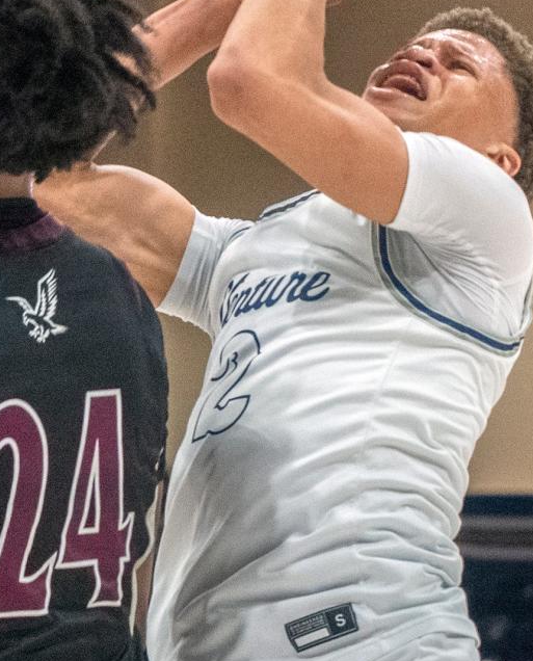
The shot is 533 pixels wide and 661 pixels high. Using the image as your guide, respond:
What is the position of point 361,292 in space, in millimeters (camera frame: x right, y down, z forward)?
(137, -55, 5379)

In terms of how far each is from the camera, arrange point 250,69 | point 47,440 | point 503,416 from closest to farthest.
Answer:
point 47,440
point 250,69
point 503,416

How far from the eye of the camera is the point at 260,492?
17.0 feet

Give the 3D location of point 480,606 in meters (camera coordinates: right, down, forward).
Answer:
(1.13, 1.45, 19.68)

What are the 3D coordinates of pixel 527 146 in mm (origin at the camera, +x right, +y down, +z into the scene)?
(413, -292, 5910)

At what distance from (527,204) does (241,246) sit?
550 millimetres

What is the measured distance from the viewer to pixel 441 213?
5120 millimetres

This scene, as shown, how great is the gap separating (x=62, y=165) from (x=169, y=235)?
2.08 m

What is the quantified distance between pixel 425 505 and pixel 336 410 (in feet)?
0.60

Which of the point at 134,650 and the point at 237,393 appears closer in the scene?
the point at 134,650

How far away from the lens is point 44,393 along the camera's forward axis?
3886 mm

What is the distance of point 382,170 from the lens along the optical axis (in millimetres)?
4987

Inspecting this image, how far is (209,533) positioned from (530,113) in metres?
1.03

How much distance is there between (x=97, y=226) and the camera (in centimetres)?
617

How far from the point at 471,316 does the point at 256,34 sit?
0.67 metres

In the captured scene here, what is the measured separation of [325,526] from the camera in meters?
5.05

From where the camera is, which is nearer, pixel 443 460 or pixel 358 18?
pixel 443 460

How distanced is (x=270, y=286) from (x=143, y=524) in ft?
4.70

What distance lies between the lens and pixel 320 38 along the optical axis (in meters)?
4.93

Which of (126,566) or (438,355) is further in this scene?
(438,355)

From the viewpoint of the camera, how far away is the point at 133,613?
4.14 meters

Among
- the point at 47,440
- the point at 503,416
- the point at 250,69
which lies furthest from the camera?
the point at 503,416

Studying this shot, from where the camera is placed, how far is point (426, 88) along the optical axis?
5740mm
